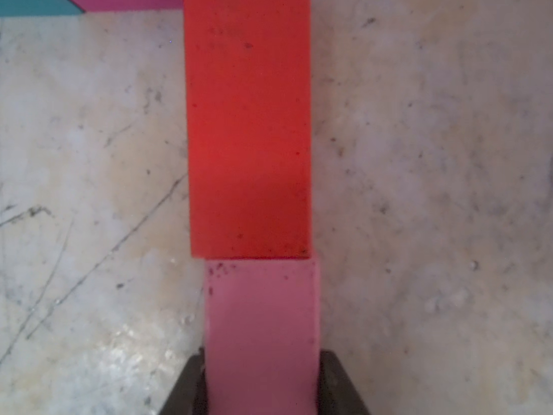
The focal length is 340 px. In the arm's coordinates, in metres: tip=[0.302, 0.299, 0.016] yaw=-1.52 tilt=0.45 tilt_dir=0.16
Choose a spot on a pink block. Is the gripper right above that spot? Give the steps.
Pink block: at (261, 362)
Going straight down, the gripper lands at: (259, 383)
Gap right in the picture ≈ 0.001 m
Gap up in the picture ≈ 0.012 m
Picture right, in the arm's axes = (cos(yaw), sin(yaw)) = (cos(-1.52), sin(-1.52)) = (0.051, -0.999)
Picture up, in the arm's axes = (-sin(yaw), cos(yaw)) = (0.999, 0.051)
Move = gap right × picture right + gap up × picture up = 0.001 × (0.051, -0.999) + 0.012 × (0.999, 0.051) = (0.012, 0.000) m
New position = tip + move = (0.302, 0.299) + (0.012, 0.000) = (0.314, 0.299) m
Distance to move = √(0.012² + 0.000²) = 0.012 m
Lined up (within 0.02 m)? 0.012 < 0.02, so yes
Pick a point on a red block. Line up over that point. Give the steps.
Red block: at (247, 117)
Going straight down, the gripper lands at: (259, 383)
Gap right in the picture ≈ -0.003 m
Gap up in the picture ≈ 0.067 m
Picture right, in the arm's axes = (cos(yaw), sin(yaw)) = (cos(-1.52), sin(-1.52)) = (0.051, -0.999)
Picture up, in the arm's axes = (-sin(yaw), cos(yaw)) = (0.999, 0.051)
Move = gap right × picture right + gap up × picture up = -0.003 × (0.051, -0.999) + 0.067 × (0.999, 0.051) = (0.067, 0.006) m
New position = tip + move = (0.302, 0.299) + (0.067, 0.006) = (0.369, 0.305) m
Distance to move = √(0.067² + 0.006²) = 0.067 m
Lined up already (within 0.02 m)? 0.067 ≥ 0.02, so no
